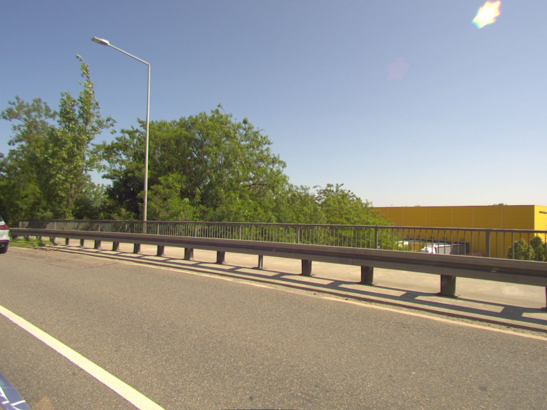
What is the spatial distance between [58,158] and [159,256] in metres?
14.2

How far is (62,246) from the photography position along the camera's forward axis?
1406cm

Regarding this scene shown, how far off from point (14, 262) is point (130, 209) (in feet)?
39.7

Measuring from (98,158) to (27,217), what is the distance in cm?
1100

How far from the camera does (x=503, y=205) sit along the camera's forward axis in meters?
82.0

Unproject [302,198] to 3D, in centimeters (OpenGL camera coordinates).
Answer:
(195, 42, -2323)

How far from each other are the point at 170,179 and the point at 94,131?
878 centimetres

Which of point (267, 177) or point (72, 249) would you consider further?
point (267, 177)

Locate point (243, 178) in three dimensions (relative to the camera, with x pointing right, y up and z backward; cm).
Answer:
(-176, 157, -2025)

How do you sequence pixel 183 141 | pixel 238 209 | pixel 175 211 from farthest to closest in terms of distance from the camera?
pixel 183 141 → pixel 238 209 → pixel 175 211

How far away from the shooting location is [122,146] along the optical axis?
990 inches

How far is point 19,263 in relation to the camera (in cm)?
987

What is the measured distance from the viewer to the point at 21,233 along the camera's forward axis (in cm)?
1132

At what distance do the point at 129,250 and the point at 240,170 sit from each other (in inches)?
332

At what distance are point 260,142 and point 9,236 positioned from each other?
1476cm

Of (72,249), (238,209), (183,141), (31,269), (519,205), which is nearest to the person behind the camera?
(31,269)

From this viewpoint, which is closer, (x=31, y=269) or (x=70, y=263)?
(x=31, y=269)

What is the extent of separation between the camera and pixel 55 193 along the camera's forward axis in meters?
21.0

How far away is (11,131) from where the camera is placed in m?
26.8

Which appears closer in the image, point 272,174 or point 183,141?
point 183,141

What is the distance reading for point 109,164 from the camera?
2679 centimetres

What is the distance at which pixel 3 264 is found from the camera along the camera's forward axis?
9.71m

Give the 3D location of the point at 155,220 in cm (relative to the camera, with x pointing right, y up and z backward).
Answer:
(-609, -80, -1740)
